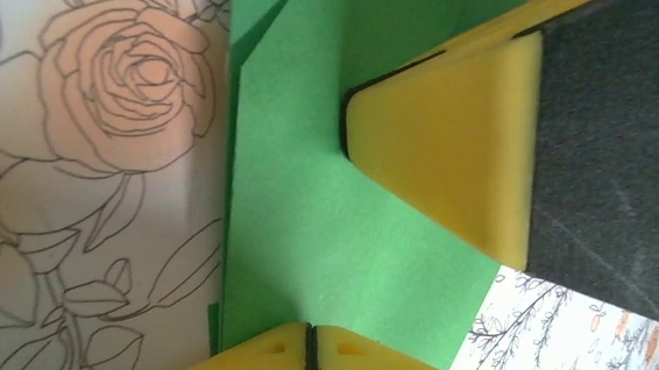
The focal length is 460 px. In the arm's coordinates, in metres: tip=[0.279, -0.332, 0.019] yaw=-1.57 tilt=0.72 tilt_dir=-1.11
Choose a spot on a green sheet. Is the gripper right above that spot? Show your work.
Green sheet: at (325, 250)
Going straight down, the gripper lands at: (303, 343)
Offset right in the picture ≈ 0.004 m
Offset up in the picture ≈ 0.020 m
Picture right, in the arm's axes = (cos(yaw), sin(yaw)) = (cos(-1.57), sin(-1.57)) = (0.001, -1.000)
Picture up, in the arm's axes = (-sin(yaw), cos(yaw)) = (1.000, 0.001)
Move = offset right · picture right + offset up · picture up = 0.004 · (0.001, -1.000) + 0.020 · (1.000, 0.001) = (0.020, -0.004) m
Goal = tip + move = (0.279, -0.332) + (0.020, -0.004) = (0.299, -0.336) m
Length of the move = √(0.020² + (-0.004)²) = 0.02040 m
Lined up (within 0.02 m)? 0.02040 ≥ 0.02, so no
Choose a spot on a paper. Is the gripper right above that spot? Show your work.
Paper: at (77, 18)
Going straight down, the gripper lands at: (303, 343)
Offset right in the picture ≈ -0.039 m
Offset up in the picture ≈ 0.062 m
Picture right, in the arm's axes = (cos(yaw), sin(yaw)) = (cos(-1.57), sin(-1.57)) = (0.001, -1.000)
Picture up, in the arm's axes = (-sin(yaw), cos(yaw)) = (1.000, 0.001)
Move = offset right · picture right + offset up · picture up = -0.039 · (0.001, -1.000) + 0.062 · (1.000, 0.001) = (0.062, 0.039) m
Goal = tip + move = (0.279, -0.332) + (0.062, 0.039) = (0.341, -0.293) m
Length of the move = √(0.062² + 0.039²) = 0.073 m
Lined up (within 0.02 m)? 0.073 ≥ 0.02, so no
